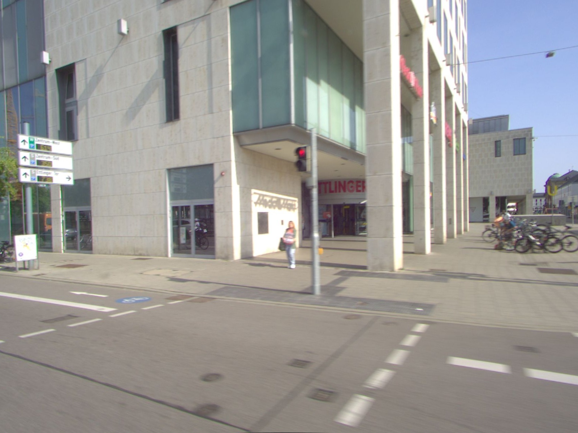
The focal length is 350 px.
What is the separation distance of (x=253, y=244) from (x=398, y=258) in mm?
5902

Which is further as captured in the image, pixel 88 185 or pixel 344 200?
pixel 344 200

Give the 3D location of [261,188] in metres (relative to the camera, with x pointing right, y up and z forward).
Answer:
(-1.18, 1.17, 15.11)

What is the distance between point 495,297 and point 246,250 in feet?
29.1

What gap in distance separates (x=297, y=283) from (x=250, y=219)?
18.0 feet

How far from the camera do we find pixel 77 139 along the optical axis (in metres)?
18.0

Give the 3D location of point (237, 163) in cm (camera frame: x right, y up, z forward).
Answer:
(-199, 195, 1354)

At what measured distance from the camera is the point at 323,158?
16476mm

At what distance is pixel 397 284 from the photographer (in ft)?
28.7

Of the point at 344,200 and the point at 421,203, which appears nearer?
the point at 421,203

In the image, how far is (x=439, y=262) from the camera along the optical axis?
13.0 m

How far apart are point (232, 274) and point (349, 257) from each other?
5634 millimetres

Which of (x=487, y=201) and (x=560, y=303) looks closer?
(x=560, y=303)

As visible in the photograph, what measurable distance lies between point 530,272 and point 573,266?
7.82 feet

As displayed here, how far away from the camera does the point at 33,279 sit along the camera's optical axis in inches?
445

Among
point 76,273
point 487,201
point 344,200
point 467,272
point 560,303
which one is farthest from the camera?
point 487,201

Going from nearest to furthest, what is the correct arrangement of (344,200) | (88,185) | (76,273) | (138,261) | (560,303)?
(560,303) → (76,273) → (138,261) → (88,185) → (344,200)

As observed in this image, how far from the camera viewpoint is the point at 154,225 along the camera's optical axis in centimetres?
1507

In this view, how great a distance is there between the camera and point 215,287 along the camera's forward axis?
9.01 metres

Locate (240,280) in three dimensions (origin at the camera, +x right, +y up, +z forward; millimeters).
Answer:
(-1329, -1686, 9704)

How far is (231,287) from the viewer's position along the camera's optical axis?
8908 millimetres

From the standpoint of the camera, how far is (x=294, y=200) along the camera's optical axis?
17914 millimetres

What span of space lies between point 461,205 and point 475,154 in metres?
36.2
